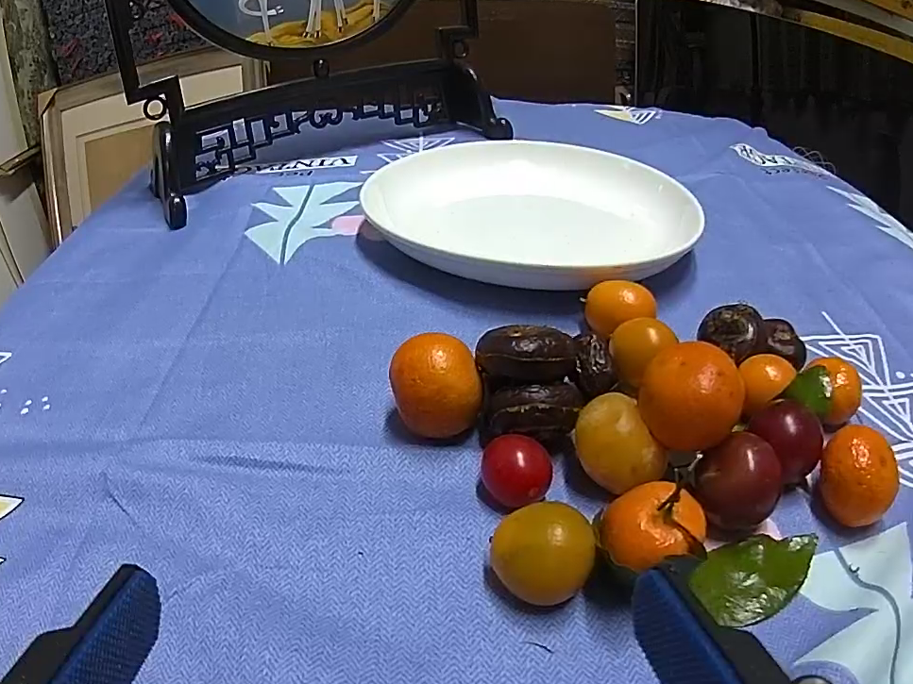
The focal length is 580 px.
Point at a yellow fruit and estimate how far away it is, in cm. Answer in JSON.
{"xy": [541, 551], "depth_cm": 18.6}
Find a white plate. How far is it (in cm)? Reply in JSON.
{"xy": [532, 214], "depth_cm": 43.8}
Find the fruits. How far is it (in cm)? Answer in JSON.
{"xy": [650, 431], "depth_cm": 21.3}
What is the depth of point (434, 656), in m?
0.186
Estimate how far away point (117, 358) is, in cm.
33.5
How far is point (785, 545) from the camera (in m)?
0.199
